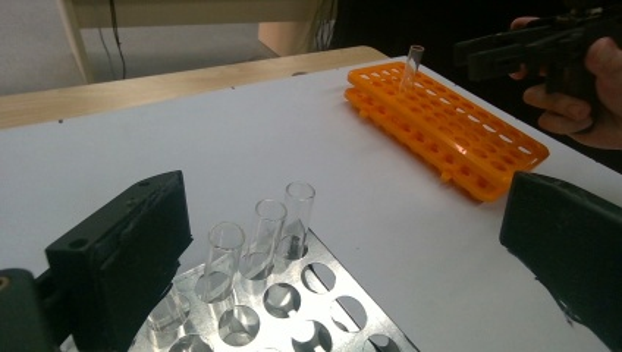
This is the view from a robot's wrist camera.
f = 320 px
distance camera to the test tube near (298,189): 6.3 in
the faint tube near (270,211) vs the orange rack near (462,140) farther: the orange rack
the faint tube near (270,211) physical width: 0.5 in
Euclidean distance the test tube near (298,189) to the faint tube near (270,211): 0.8 in
